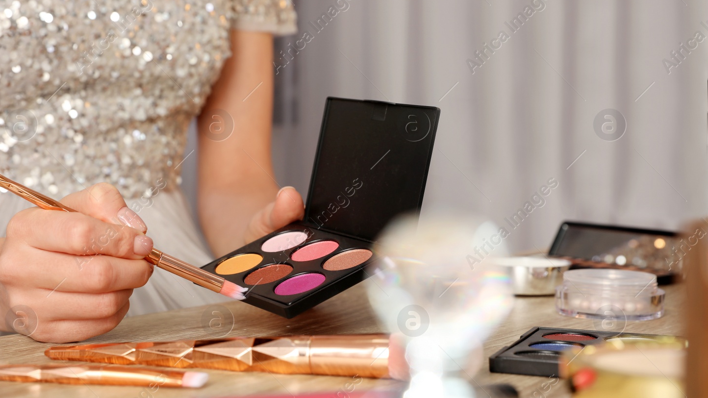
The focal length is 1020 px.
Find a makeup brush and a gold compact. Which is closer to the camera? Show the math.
Makeup brush: pixel (255, 353), depth: about 47.2 cm
Gold compact: pixel (630, 382), depth: about 40.7 cm
Depths: 40.7 < 47.2
Answer: gold compact
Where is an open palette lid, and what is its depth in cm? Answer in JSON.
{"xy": [369, 165], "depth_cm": 58.1}
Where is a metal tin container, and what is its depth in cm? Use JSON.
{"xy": [535, 274], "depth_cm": 61.7}
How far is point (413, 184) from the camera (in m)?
0.55
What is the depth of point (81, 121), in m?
0.79
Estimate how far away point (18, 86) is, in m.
0.76
